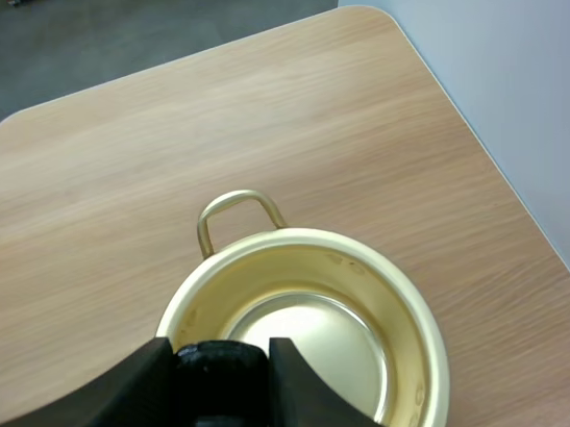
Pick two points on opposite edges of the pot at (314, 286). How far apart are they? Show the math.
True span: about 15.1 cm
Opposite edges: (201, 264), (446, 359)
Apparent span = sqrt((446 - 201)^2 + (359 - 264)^2) = 263 px
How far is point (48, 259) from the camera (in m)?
0.35
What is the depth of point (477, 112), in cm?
33.9
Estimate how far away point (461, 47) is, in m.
0.33
